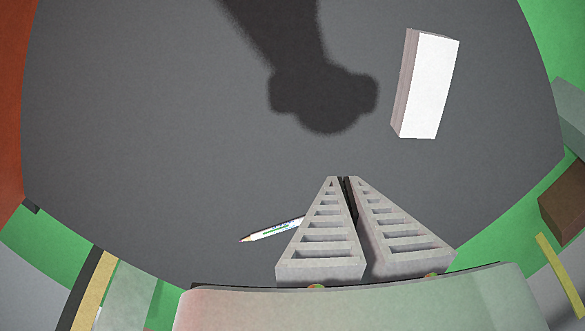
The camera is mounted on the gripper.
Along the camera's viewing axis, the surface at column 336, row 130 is thirty-six centimetres out.
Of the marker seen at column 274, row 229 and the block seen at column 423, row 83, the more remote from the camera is the marker.
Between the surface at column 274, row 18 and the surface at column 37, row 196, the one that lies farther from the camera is the surface at column 37, row 196.
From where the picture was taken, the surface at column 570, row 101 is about eighty-four centimetres away.
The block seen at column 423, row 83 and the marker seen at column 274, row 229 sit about thirty-four centimetres from each other.
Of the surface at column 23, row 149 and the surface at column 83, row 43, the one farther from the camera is the surface at column 23, row 149.
